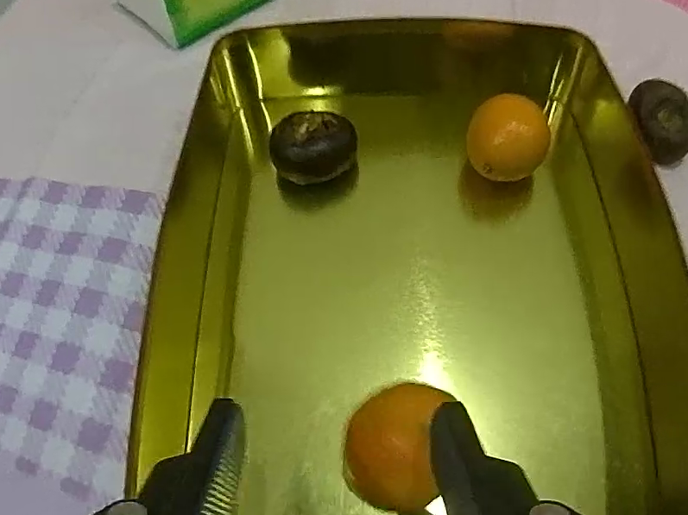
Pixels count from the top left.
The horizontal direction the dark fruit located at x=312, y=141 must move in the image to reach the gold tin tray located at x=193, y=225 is left.
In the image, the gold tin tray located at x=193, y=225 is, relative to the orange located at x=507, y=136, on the left.
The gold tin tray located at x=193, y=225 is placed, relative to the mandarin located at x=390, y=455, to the left in this shot.
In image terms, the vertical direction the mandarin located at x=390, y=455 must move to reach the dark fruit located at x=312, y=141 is up.
